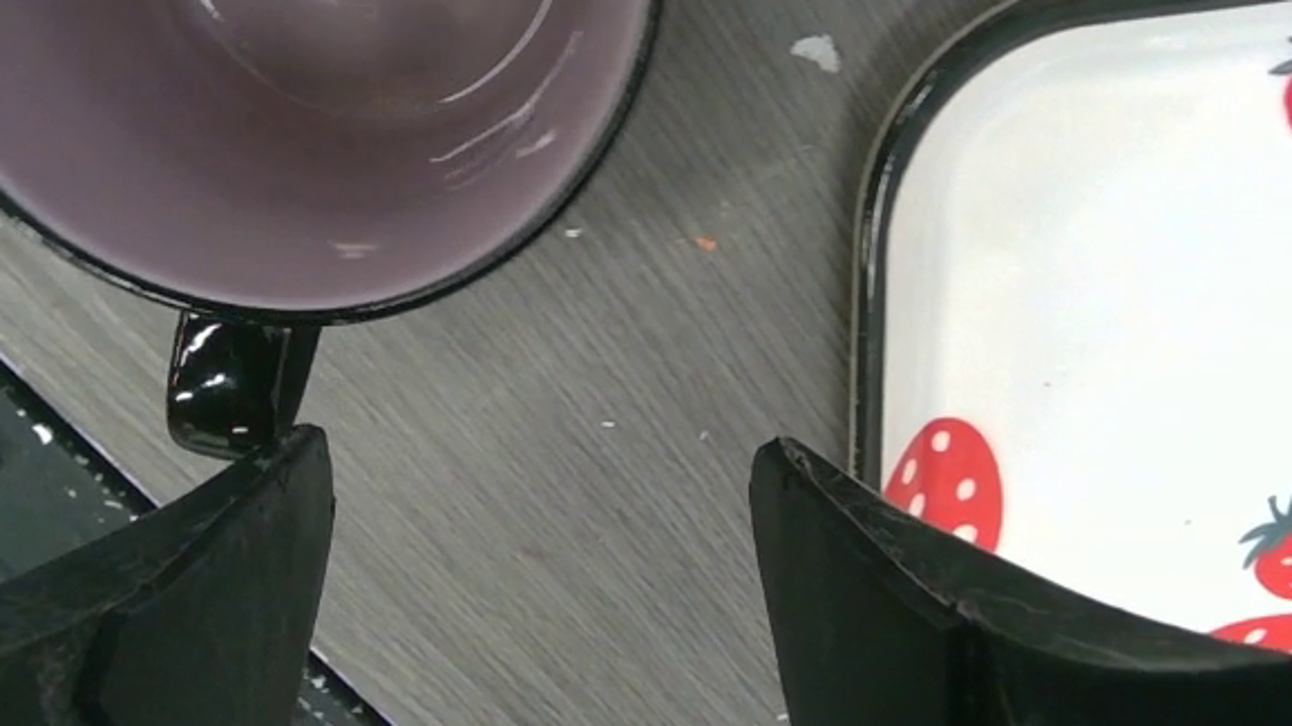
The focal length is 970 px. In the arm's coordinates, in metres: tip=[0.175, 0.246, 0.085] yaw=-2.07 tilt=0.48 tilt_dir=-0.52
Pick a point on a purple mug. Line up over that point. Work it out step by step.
Purple mug: at (258, 14)
Spot straight below the gripper: (539, 286)
Error right in the picture ≈ -0.055 m
Error up in the picture ≈ 0.060 m
Picture right, in the arm's axes = (cos(yaw), sin(yaw)) = (cos(-2.07), sin(-2.07)) = (-0.479, -0.878)
Picture up, in the arm's axes = (-sin(yaw), cos(yaw)) = (0.878, -0.479)
Move = error right * picture right + error up * picture up = -0.055 * (-0.479, -0.878) + 0.060 * (0.878, -0.479) = (0.079, 0.020) m
Target = tip + move = (0.175, 0.246) + (0.079, 0.020) = (0.254, 0.266) m
Distance to move = sqrt(0.079^2 + 0.020^2) = 0.081 m
Lined up before moving (within 0.02 m)? 0.081 >= 0.02, so no
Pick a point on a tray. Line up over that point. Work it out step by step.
Tray: at (1185, 302)
Spot straight below the gripper: (539, 286)
Error right in the picture ≈ 0.147 m
Error up in the picture ≈ -0.002 m
Picture right, in the arm's axes = (cos(yaw), sin(yaw)) = (cos(-2.07), sin(-2.07)) = (-0.479, -0.878)
Picture up, in the arm's axes = (-sin(yaw), cos(yaw)) = (0.878, -0.479)
Move = error right * picture right + error up * picture up = 0.147 * (-0.479, -0.878) + (-0.002) * (0.878, -0.479) = (-0.072, -0.128) m
Target = tip + move = (0.175, 0.246) + (-0.072, -0.128) = (0.103, 0.118) m
Distance to move = sqrt((-0.072)^2 + (-0.128)^2) = 0.147 m
Lined up before moving (within 0.02 m)? 0.147 >= 0.02, so no
